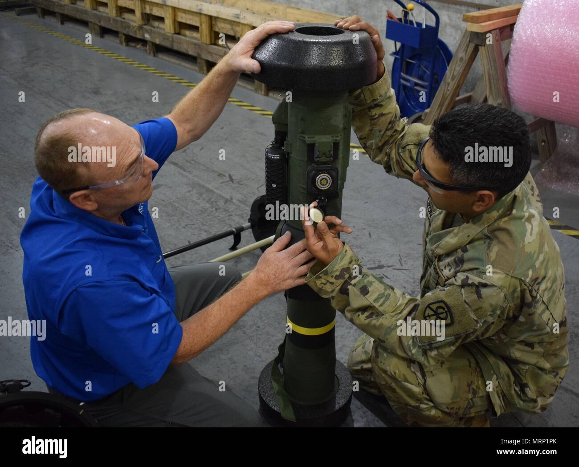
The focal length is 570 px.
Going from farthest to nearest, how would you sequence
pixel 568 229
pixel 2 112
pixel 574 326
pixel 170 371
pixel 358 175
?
pixel 2 112
pixel 358 175
pixel 568 229
pixel 574 326
pixel 170 371

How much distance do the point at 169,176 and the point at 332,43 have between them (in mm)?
3295

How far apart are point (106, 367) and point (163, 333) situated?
1.09 ft

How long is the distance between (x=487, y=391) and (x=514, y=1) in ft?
12.7

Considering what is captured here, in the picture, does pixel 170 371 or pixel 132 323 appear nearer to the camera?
pixel 132 323

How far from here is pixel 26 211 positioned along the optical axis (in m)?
4.25

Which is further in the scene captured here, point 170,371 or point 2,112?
point 2,112

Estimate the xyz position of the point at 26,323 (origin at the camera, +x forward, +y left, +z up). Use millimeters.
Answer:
(3117, 1441, -492)

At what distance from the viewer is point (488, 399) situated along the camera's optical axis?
2328 mm

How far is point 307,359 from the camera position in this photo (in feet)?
7.72

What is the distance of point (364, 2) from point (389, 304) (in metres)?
4.86

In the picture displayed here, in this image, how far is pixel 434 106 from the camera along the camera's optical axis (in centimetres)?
475

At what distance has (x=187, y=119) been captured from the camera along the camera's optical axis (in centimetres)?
262

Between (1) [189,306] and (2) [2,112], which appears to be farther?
(2) [2,112]

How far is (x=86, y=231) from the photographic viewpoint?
190 cm

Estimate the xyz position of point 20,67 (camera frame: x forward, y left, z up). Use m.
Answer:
(7.45, 3.52, 2.17)

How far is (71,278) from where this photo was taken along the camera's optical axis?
1.78 meters

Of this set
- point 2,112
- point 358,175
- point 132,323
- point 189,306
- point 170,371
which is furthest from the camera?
point 2,112

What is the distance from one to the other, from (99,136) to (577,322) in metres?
2.71

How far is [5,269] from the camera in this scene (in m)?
3.60

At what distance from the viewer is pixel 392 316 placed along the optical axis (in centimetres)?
209

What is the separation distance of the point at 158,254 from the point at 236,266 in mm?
1448

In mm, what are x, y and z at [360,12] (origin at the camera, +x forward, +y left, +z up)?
(6195, -772, 2401)
